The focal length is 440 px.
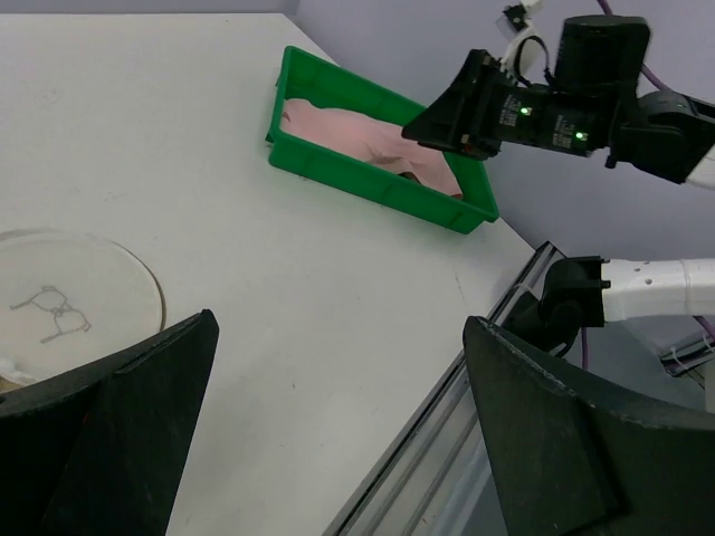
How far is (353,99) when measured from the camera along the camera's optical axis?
76.1cm

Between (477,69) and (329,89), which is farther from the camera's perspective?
(329,89)

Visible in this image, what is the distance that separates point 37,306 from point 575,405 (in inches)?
16.41

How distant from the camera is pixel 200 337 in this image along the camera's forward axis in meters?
0.14

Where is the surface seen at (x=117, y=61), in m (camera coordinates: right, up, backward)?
(-0.321, 0.282, -0.584)

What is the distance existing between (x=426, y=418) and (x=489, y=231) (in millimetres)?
397

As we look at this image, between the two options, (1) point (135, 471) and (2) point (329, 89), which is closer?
(1) point (135, 471)

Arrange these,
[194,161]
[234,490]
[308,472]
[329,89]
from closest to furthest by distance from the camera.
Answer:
[234,490], [308,472], [194,161], [329,89]

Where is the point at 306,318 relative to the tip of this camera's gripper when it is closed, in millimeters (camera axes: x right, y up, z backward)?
(-48, -35, -335)

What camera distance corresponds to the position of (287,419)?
0.41 metres

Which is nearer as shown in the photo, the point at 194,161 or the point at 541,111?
the point at 541,111

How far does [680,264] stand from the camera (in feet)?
1.58

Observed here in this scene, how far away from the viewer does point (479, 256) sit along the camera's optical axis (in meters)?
0.70

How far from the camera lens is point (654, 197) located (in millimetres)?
702

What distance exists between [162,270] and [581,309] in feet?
1.53

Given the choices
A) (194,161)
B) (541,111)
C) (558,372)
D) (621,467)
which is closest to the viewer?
(621,467)

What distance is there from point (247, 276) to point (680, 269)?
476 mm

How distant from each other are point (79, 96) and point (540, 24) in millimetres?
674

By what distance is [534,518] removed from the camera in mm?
91

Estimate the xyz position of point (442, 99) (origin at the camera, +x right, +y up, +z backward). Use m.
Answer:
(0.095, 0.187, -0.475)

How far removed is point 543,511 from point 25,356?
37.6cm

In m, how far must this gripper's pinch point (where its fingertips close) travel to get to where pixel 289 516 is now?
0.29

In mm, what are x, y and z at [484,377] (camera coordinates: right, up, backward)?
(37, -31, -126)

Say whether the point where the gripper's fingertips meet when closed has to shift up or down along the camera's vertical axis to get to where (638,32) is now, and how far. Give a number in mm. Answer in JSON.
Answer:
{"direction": "up", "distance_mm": 208}

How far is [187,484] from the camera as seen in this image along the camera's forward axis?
1.122 ft

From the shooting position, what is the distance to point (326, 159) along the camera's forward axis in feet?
1.92

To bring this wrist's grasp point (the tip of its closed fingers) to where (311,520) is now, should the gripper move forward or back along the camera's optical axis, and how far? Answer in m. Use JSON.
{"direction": "forward", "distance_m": 0.219}
